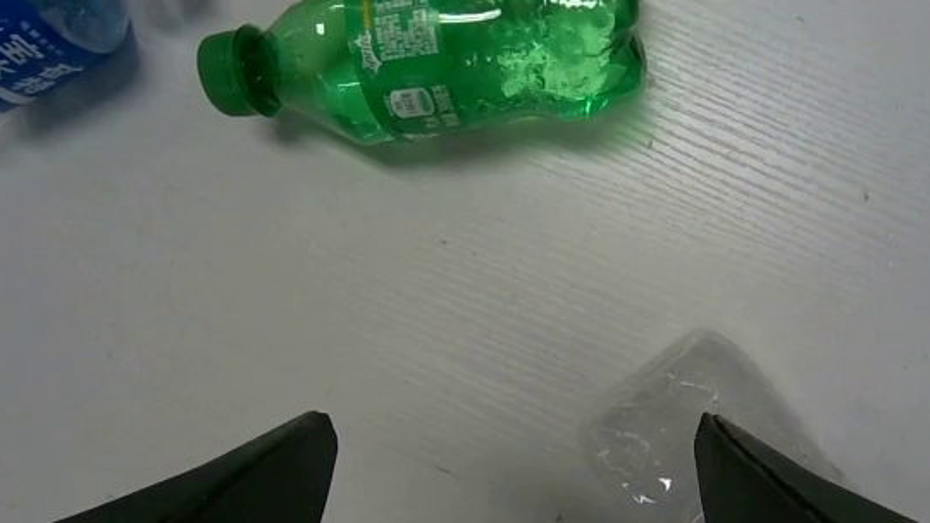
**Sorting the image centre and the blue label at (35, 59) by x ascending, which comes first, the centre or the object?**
the object

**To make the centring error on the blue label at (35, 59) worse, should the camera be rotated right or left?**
right

